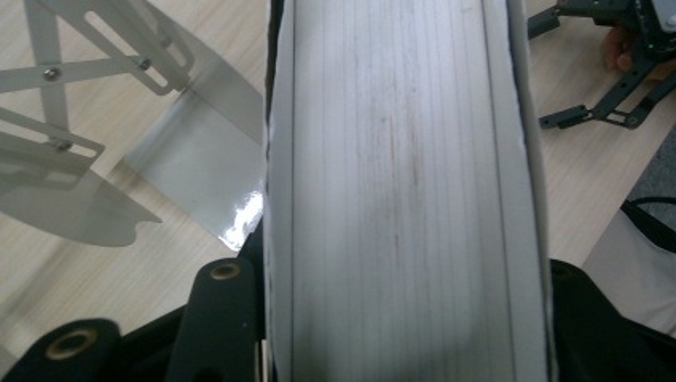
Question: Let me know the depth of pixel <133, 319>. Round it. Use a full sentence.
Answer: The z-distance from the camera to pixel <133, 319> is 28cm.

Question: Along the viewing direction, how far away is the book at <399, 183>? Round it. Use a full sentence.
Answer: As far as I can tell, the book at <399, 183> is 7cm from the camera.

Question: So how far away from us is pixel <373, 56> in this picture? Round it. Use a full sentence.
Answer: From where the picture was taken, pixel <373, 56> is about 7cm away.

